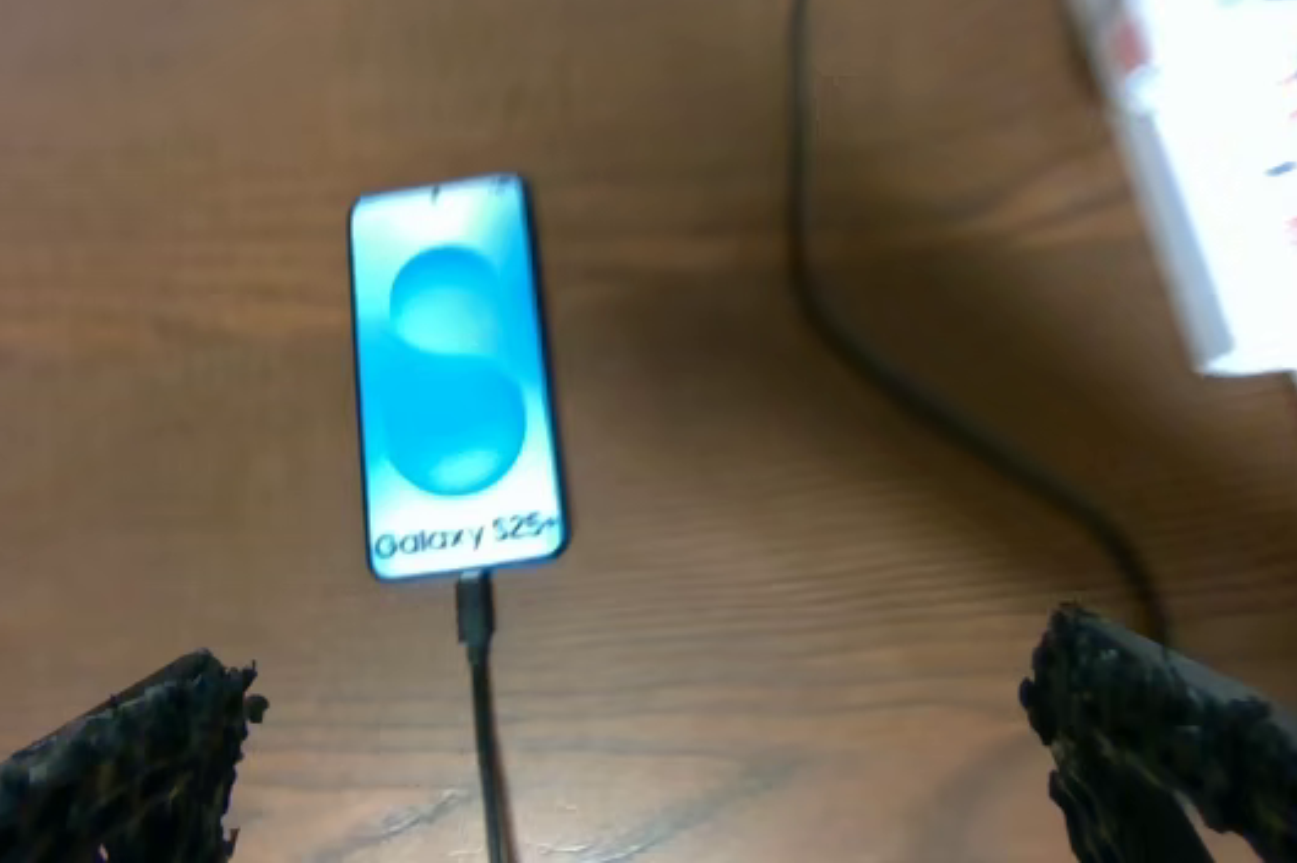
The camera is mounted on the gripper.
the phone at (459, 444) how wide
Options: 73 mm | 129 mm
73 mm
Please, the length of the phone at (459, 444)?
Options: 154 mm | 80 mm
154 mm
